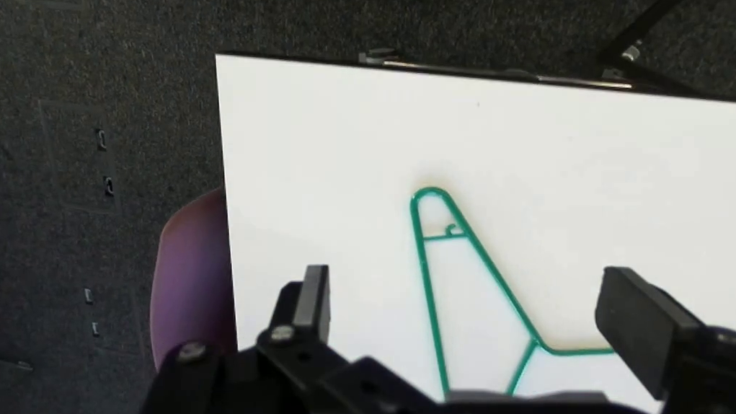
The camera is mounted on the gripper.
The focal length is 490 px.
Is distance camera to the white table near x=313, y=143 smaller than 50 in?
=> Yes
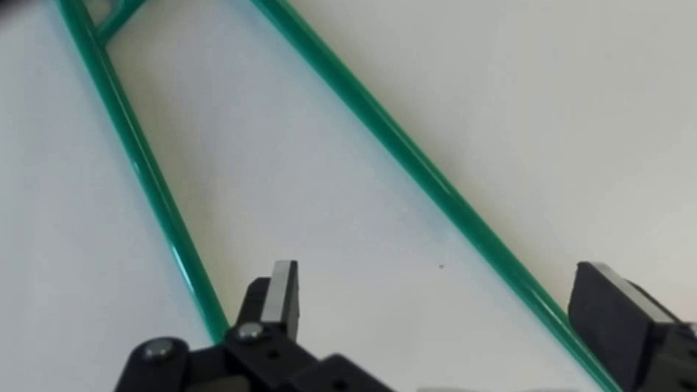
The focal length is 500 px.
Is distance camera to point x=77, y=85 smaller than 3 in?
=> No
